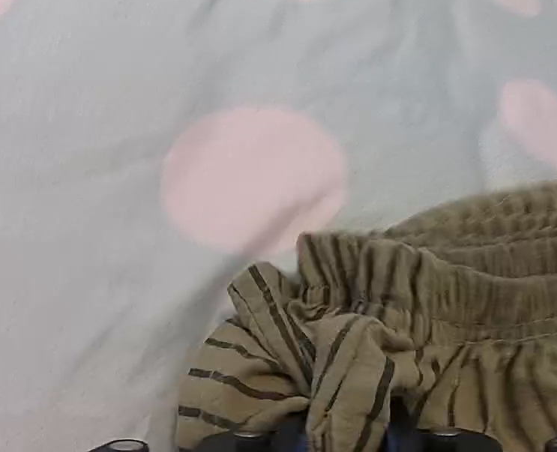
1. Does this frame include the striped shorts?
Yes
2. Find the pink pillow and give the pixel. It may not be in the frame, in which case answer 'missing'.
missing
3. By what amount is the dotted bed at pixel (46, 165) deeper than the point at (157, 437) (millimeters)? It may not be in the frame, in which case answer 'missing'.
The dotted bed at pixel (46, 165) is 34 mm farther back.
